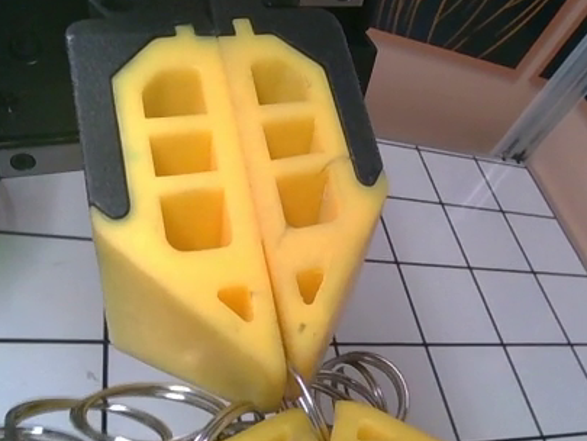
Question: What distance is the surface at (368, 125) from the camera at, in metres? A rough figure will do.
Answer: 0.11 m

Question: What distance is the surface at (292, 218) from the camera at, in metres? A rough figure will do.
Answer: 0.10 m

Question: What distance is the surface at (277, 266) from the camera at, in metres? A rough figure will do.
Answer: 0.09 m

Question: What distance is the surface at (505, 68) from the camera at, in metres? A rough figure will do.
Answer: 0.81 m

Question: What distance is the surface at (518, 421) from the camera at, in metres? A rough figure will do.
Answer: 0.54 m

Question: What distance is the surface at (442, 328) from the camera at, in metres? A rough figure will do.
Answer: 0.58 m

